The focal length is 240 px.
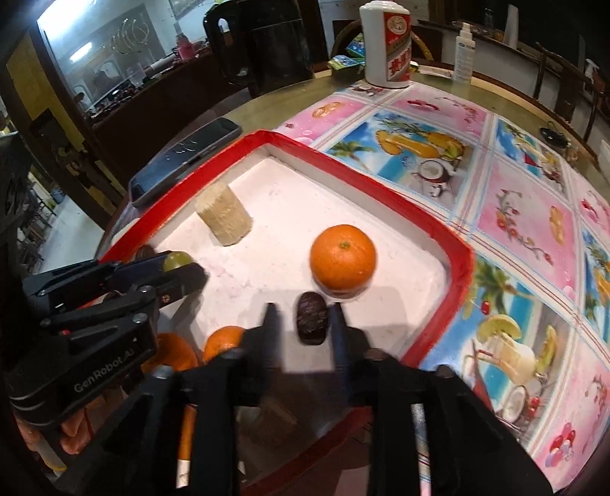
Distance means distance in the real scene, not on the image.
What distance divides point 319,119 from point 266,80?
24.7 cm

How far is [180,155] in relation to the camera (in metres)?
0.249

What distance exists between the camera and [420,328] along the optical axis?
4.54 inches

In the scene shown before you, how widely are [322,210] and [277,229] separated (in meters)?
0.035

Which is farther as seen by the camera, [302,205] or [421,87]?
[421,87]

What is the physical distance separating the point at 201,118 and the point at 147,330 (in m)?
0.502

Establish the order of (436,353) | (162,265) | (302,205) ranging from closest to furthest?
(436,353) → (162,265) → (302,205)

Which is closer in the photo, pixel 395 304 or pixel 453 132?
pixel 395 304

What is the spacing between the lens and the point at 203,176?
18.4 centimetres

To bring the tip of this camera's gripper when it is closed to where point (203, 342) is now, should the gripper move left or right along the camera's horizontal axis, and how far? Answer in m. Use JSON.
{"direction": "left", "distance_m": 0.064}

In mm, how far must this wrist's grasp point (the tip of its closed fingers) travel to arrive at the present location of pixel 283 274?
31

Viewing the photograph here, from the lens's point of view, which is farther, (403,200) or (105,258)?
(105,258)

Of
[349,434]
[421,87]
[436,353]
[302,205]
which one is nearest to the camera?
[349,434]

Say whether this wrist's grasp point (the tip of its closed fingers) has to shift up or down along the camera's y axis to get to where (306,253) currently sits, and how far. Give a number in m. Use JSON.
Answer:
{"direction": "up", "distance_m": 0.035}

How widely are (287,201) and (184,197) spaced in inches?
3.59

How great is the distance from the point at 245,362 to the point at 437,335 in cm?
8.4

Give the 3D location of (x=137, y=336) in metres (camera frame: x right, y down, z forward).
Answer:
(-0.064, 0.033, 0.070)

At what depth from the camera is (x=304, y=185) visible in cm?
18.4

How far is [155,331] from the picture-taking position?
84 millimetres

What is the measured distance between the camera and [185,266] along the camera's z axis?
13.4 centimetres

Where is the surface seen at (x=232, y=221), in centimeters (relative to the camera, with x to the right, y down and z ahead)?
(-4.7, -2.0, 15.3)

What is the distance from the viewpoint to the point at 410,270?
13.4cm

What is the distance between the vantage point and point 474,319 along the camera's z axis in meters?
0.112

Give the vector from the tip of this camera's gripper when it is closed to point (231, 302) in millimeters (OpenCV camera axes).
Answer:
(-46, -4, 13)

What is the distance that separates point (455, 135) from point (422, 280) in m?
0.198

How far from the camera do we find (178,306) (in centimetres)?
14.7

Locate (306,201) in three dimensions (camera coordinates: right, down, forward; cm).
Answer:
(0.3, -3.8, 17.5)
